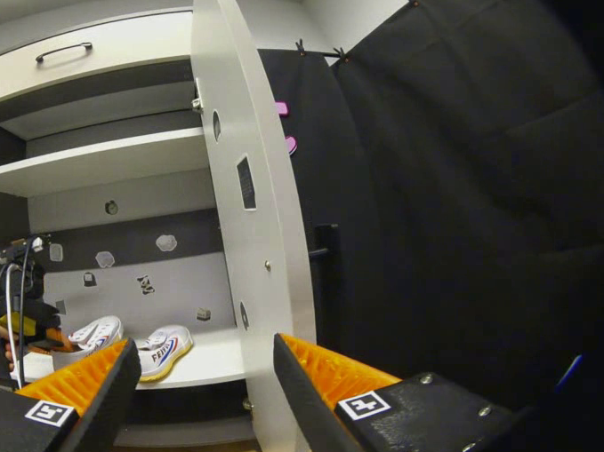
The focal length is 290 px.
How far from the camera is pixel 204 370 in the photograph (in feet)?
1.345

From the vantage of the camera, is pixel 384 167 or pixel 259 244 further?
pixel 384 167

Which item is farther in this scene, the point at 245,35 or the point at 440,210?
the point at 440,210

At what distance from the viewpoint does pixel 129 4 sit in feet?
3.620

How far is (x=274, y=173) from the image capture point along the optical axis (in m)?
0.155

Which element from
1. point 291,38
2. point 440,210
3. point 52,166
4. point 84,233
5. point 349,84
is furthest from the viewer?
point 291,38

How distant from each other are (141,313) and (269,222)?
1.943 ft

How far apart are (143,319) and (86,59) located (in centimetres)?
67.1

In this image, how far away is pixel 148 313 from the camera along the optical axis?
58.3 centimetres

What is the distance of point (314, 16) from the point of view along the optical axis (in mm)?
1685

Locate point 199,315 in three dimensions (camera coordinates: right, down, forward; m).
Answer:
(-0.236, 0.257, 0.635)

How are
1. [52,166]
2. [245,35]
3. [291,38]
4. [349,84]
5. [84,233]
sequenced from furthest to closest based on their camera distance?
[291,38]
[349,84]
[84,233]
[52,166]
[245,35]

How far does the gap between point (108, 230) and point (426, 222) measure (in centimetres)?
95.2

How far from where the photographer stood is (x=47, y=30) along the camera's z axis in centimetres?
83.5

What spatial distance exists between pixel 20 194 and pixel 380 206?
1.137 m

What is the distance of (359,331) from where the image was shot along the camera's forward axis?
3.229 ft

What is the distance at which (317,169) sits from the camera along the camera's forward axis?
953mm

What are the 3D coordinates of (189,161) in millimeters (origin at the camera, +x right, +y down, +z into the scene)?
(-237, -159, 555)

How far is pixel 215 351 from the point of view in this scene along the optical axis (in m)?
0.496

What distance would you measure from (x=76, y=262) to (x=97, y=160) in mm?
327

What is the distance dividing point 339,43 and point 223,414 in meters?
2.224

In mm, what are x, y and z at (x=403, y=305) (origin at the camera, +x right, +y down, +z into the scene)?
(403, 331, 989)

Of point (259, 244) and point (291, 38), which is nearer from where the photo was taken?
point (259, 244)
